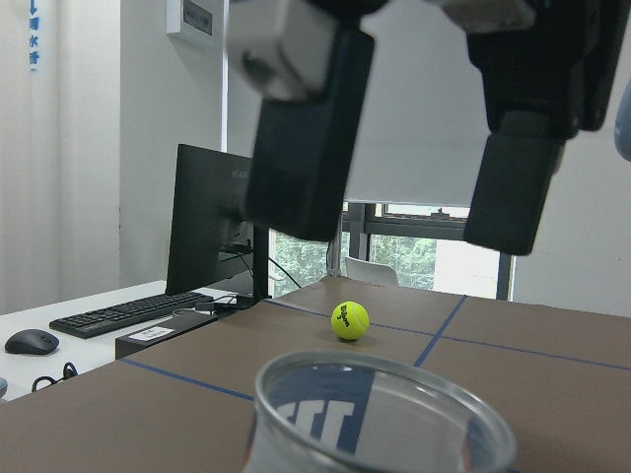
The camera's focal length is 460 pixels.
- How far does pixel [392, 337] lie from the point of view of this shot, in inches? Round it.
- 34in
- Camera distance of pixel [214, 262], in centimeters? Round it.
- 110cm
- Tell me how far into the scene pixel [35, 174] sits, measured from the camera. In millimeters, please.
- 2220mm
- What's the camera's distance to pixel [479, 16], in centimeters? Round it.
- 12cm
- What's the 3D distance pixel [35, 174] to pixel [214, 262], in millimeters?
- 1625mm
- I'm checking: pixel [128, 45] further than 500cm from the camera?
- No
